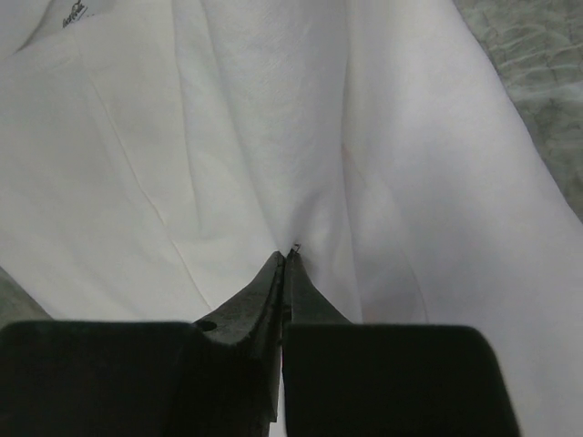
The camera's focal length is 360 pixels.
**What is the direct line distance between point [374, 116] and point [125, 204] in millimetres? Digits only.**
136

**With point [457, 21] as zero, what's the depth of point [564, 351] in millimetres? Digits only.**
32

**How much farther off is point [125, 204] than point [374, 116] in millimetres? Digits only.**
39

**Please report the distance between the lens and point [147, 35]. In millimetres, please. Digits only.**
160

